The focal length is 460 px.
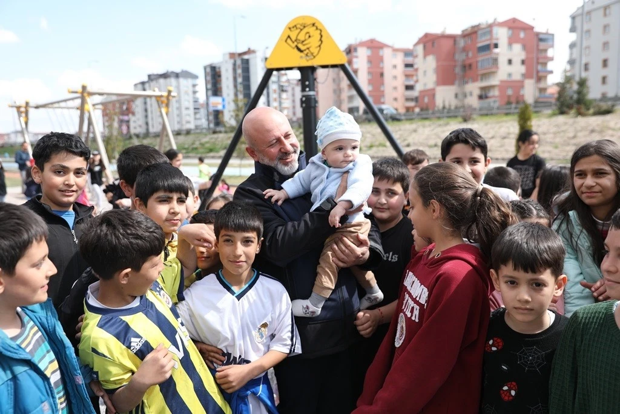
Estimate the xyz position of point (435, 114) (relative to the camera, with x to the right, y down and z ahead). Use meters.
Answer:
(11.74, -8.66, 42.59)

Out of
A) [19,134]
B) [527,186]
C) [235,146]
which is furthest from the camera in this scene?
[19,134]

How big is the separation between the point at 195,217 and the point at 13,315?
1.18 metres

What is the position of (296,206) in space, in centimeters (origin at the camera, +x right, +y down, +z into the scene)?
(-7, 0, 232)

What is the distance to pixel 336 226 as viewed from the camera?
211 centimetres

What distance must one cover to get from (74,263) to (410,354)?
1699 millimetres

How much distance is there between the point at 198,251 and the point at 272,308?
0.47m

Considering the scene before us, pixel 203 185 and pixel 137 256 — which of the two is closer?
pixel 137 256

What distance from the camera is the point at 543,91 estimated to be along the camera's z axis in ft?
208

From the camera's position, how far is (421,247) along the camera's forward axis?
234 cm

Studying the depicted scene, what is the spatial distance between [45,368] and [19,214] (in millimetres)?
565

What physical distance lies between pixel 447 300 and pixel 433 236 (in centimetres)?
37

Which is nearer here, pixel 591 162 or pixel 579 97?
pixel 591 162

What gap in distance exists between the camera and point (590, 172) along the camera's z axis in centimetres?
224

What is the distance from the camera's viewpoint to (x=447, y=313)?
1.68 m

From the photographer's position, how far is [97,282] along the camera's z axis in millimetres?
1940

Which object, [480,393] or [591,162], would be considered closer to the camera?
[480,393]

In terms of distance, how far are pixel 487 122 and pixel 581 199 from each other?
34.1 metres

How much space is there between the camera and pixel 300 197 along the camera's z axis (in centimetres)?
236

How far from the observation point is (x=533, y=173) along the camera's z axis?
6.25 m

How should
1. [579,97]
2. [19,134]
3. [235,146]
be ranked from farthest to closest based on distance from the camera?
[19,134] → [579,97] → [235,146]

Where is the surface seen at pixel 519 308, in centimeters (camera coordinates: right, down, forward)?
(80, 39, 173)

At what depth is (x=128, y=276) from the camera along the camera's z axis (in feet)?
6.01
